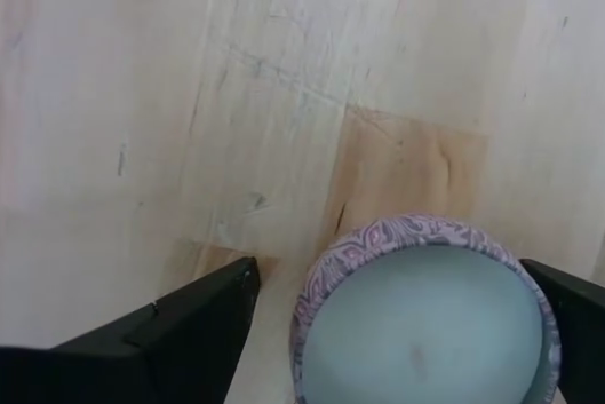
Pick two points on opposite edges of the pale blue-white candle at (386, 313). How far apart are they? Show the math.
True size ≈ 5.9 cm
Edges: (294, 313), (552, 313)
Apparent size = 552 − 294 = 258 px
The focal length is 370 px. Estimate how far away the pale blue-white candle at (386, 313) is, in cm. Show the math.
Distance from the camera = focal length × true size ÷ apparent size = 370 × 5.9 ÷ 258 = 8.5 cm
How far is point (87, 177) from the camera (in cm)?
10.0
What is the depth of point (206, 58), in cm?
9.8
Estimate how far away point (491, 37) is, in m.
0.102
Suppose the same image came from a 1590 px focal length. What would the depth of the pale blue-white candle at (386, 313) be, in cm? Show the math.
Distance from the camera = focal length × true size ÷ apparent size = 1590 × 5.9 ÷ 258 = 36.4 cm
